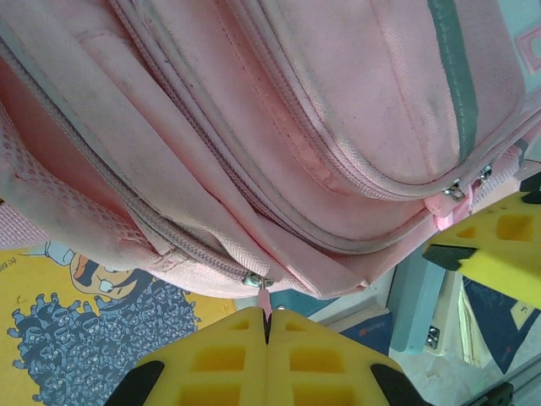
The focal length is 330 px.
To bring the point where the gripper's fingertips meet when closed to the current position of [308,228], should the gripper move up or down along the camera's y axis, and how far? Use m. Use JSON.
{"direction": "up", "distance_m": 0.025}

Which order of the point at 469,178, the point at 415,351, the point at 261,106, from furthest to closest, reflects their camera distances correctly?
1. the point at 415,351
2. the point at 469,178
3. the point at 261,106

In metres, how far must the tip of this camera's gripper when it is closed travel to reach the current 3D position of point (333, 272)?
0.049

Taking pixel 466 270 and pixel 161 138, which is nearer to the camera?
pixel 161 138

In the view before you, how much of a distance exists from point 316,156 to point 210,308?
0.134 meters

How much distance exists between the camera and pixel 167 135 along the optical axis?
10.1 cm

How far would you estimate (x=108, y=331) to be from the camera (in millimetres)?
181

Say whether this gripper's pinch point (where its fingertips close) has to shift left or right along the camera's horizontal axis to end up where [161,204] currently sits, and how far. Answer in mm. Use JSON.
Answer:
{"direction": "left", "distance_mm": 32}

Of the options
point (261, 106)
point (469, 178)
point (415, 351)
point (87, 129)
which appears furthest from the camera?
point (415, 351)

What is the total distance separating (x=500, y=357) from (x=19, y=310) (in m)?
0.505

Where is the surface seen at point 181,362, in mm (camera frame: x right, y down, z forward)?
(-16, 30, 64)

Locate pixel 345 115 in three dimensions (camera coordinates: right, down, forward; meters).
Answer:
(0.027, -0.030, 0.112)

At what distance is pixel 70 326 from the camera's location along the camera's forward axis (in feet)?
0.559

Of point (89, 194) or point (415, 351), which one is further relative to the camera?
point (415, 351)

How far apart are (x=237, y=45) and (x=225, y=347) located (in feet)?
0.304

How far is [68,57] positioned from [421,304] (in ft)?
1.084

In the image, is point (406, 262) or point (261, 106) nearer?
point (261, 106)

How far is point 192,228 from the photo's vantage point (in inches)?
4.25

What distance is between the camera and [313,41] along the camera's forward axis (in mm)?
103

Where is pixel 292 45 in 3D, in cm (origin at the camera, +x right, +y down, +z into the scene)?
(0.8, -4.9, 10.0)

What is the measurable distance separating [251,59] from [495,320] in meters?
0.476

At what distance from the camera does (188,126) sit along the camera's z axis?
104mm

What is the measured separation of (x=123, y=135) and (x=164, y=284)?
0.124 meters

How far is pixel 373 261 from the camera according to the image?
151mm

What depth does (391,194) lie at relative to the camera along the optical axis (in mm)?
124

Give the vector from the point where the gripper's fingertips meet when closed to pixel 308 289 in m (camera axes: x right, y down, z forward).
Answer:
(0.015, -0.003, 0.030)

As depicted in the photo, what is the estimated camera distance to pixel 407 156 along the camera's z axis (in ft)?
0.406
